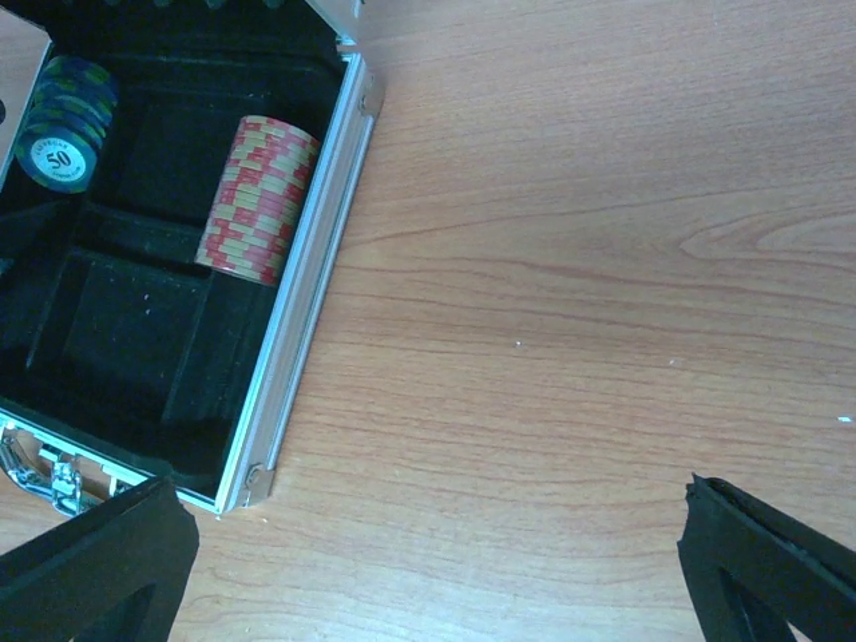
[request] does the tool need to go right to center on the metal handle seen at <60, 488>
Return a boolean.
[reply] false
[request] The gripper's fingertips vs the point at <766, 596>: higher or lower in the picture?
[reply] In the picture, the gripper's fingertips appear higher than the point at <766, 596>.
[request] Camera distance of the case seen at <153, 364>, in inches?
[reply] The depth is 10.5 inches.
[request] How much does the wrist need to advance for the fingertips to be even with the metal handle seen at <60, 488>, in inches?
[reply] Still 5.0 inches.
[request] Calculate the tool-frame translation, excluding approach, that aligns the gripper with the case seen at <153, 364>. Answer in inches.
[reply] The in-plane displacement from the gripper axis to the case seen at <153, 364> amounts to 5.7 inches to the left and 2.5 inches down.
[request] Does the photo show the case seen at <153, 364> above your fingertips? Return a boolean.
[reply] True.
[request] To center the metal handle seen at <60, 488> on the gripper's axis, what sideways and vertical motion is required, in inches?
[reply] The gripper should go 7.5 inches to the left and 4.7 inches down.
